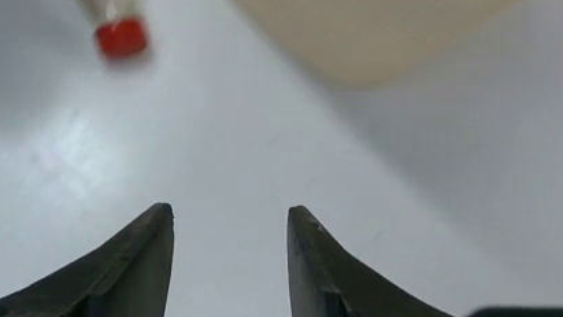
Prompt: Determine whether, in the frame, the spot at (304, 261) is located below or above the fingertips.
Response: below

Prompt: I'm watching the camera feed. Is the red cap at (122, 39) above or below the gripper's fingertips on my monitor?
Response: above

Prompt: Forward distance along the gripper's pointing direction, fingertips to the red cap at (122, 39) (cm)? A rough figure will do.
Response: 24 cm

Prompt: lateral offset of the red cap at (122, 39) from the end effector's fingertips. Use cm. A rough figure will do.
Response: 9 cm left

